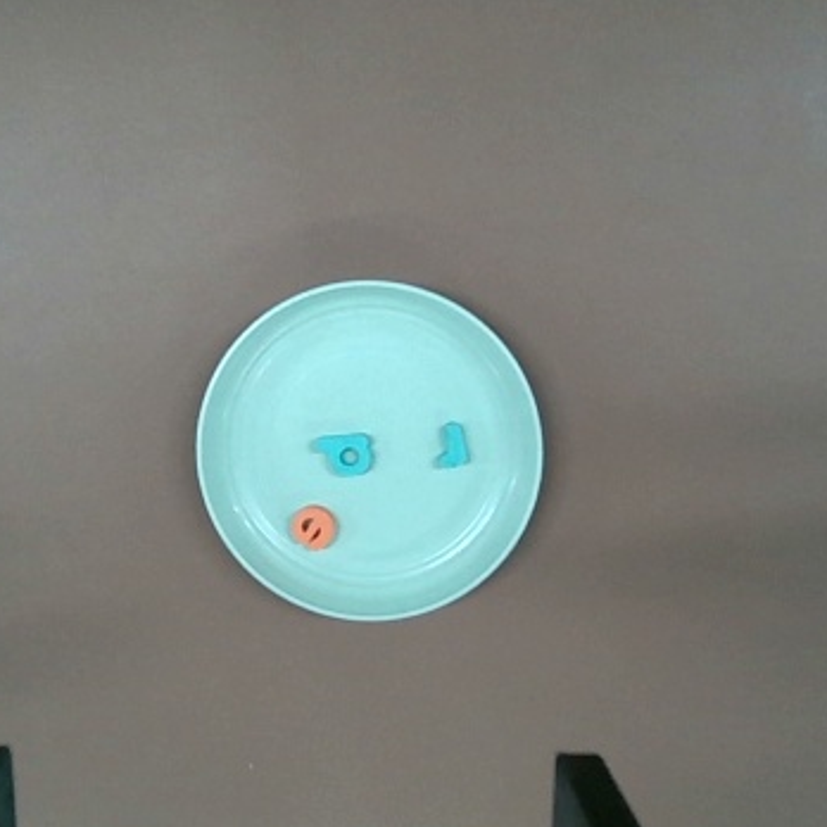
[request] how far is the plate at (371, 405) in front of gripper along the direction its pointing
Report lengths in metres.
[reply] Estimated 0.385m.
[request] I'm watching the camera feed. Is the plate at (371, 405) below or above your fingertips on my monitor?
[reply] In the image, the plate at (371, 405) is above the fingertips.
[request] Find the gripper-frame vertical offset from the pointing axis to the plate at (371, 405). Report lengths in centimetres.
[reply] It's 3.5cm up.
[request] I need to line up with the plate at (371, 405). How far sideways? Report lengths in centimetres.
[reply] It's 2.6cm to the right.
